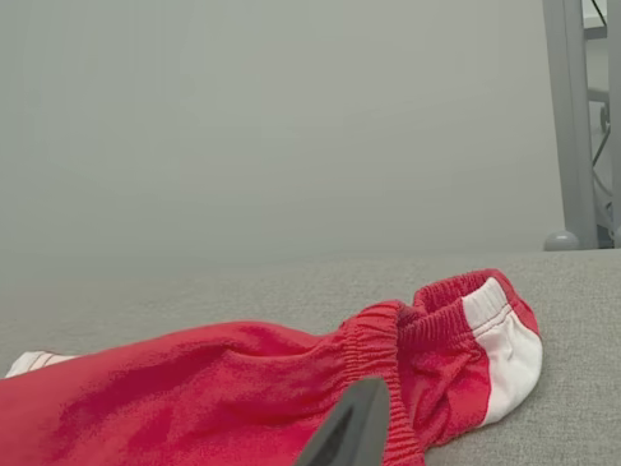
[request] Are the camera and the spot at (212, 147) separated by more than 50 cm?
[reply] Yes.
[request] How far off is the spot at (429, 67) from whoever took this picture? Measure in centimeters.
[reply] Somewhere near 61.6 cm.
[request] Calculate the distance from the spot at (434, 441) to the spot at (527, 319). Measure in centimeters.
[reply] Best guess: 7.1 cm.
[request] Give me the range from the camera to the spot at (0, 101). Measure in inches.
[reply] 31.8 in, roughly.
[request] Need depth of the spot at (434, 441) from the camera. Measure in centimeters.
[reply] Estimated at 22.6 cm.
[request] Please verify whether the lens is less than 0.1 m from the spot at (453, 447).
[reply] No.
